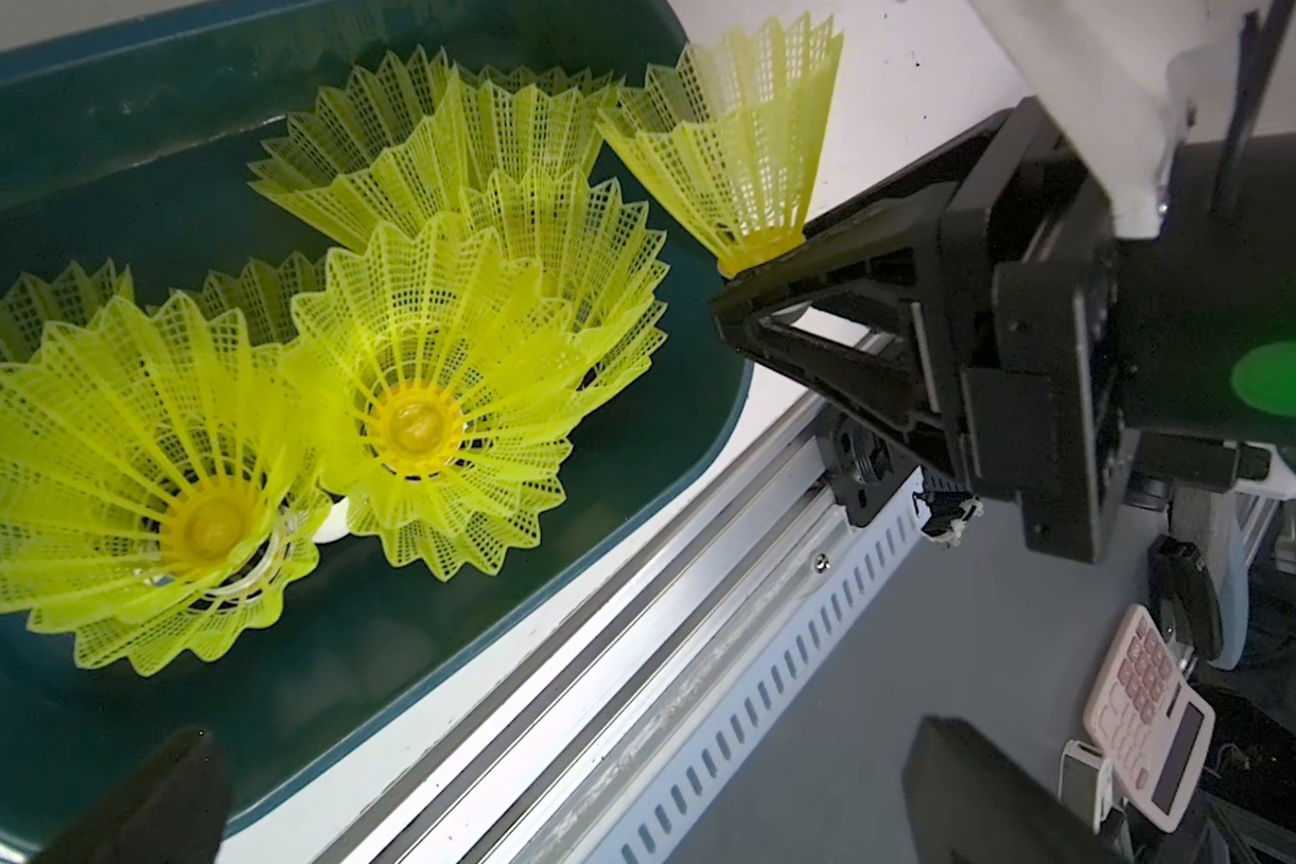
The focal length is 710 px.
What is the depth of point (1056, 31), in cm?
12.9
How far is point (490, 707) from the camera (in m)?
0.280
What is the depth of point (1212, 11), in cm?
12.9
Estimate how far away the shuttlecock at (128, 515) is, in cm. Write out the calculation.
True span: about 7.4 cm
Edge pixels: (72, 326), (171, 659)
Span in pixels = sqrt((171 - 72)^2 + (659 - 326)^2) = 347 px
Depth = focal length * true span / span in pixels = 710 * 7.4 / 347 = 15.1 cm
